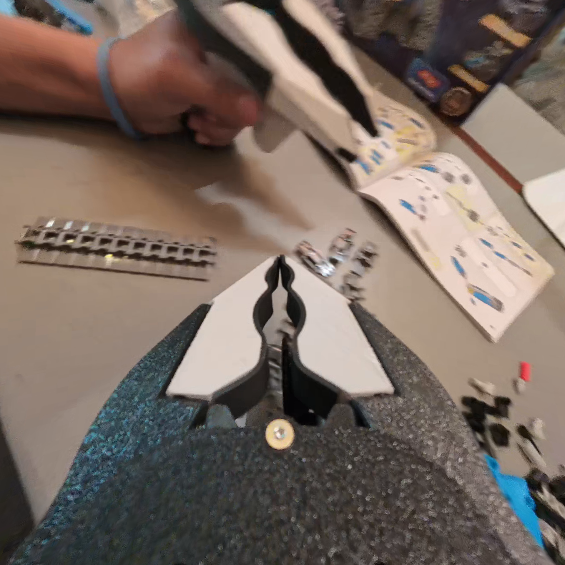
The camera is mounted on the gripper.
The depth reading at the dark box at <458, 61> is 273 mm.
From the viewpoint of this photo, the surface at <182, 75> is 152 mm away.
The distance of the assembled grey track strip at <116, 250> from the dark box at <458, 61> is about 412 mm.
